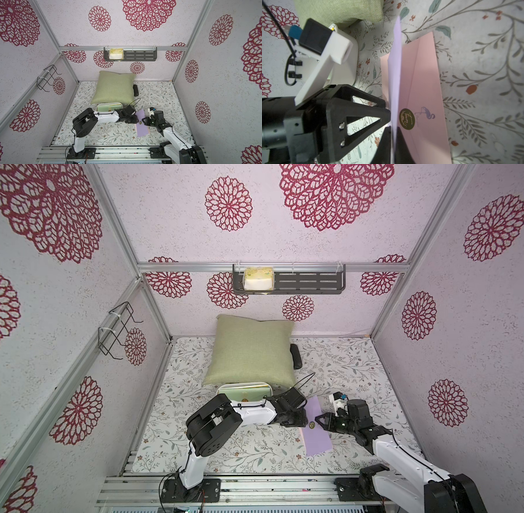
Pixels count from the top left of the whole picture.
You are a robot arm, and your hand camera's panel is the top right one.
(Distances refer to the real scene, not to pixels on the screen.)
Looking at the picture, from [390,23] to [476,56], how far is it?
16.0 cm

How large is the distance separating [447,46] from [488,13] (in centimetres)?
4.6

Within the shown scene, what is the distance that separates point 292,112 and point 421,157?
0.156m

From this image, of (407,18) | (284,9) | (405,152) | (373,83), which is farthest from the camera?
(284,9)

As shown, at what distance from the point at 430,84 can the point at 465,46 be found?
0.058m

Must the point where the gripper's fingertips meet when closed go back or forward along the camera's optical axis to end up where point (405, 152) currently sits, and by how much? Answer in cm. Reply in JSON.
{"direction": "back", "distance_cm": 3.1}

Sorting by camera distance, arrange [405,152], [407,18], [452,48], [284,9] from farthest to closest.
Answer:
1. [284,9]
2. [407,18]
3. [452,48]
4. [405,152]

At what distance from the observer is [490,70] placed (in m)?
0.094

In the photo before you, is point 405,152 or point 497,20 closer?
point 405,152

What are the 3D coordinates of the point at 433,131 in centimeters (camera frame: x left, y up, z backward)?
(-5.5, -6.2, -12.1)

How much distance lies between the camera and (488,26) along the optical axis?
98 mm

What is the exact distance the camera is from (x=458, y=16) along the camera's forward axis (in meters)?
0.116

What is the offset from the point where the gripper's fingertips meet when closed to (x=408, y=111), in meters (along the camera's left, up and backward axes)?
(-0.026, 0.005, -0.050)

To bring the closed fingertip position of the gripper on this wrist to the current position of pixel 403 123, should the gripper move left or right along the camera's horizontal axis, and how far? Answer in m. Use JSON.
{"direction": "right", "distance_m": 0.019}

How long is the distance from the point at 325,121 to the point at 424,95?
124 mm

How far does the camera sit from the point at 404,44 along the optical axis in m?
0.164

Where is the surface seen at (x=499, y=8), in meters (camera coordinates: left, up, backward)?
(-0.111, 0.069, -0.093)

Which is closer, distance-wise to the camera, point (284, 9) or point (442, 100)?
point (442, 100)

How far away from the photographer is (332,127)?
90 mm

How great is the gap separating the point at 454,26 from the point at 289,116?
0.199 meters

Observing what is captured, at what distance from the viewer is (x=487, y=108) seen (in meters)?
0.092

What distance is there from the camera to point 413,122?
13.9 centimetres

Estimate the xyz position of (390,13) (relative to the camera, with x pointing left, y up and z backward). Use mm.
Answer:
(4, 133, -197)

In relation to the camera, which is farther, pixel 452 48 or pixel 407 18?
pixel 407 18

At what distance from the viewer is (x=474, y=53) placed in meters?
0.103

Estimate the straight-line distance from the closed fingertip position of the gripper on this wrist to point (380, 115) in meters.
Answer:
0.038

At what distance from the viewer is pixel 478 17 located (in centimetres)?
10.3
